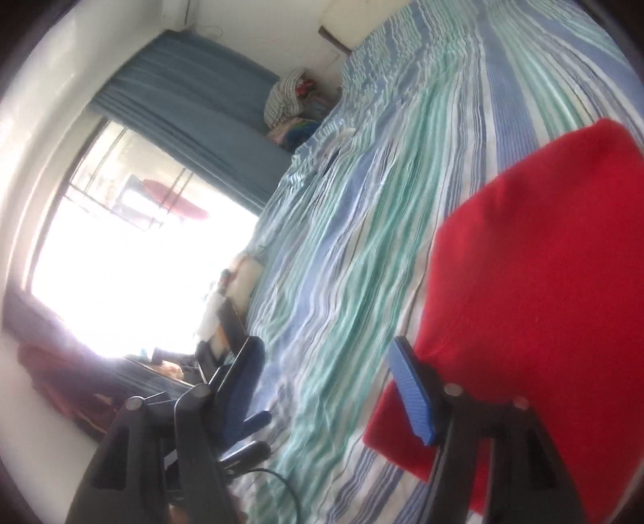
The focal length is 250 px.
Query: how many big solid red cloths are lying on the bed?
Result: just one
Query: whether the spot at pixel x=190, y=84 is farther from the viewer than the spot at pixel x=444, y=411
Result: yes
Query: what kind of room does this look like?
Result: it looks like a bedroom, with a bed near a window.
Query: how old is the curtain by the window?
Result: can't tell from the photo
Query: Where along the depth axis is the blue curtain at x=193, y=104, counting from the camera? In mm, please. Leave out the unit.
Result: 1341
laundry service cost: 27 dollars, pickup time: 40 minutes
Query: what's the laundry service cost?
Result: 27 dollars
